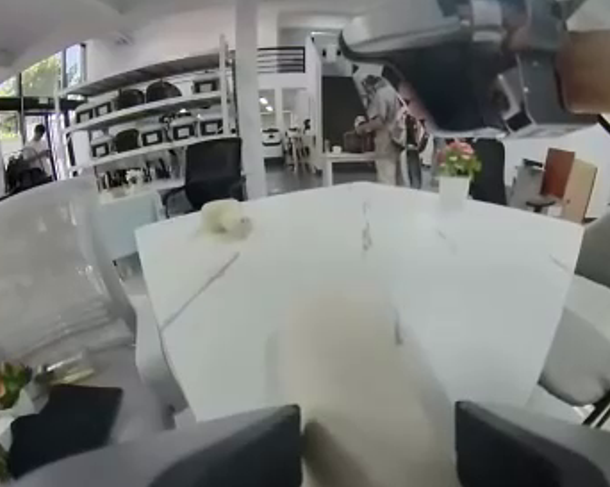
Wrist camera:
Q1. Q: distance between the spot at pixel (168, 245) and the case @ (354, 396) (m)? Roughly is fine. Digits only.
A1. 0.41

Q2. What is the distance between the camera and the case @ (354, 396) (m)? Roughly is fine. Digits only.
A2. 0.14

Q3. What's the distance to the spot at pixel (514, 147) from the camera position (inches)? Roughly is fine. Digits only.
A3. 108

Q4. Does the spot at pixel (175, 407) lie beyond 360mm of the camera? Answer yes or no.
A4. yes

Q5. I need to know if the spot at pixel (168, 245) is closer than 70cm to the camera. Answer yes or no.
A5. yes

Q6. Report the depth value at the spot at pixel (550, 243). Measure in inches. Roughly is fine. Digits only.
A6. 12

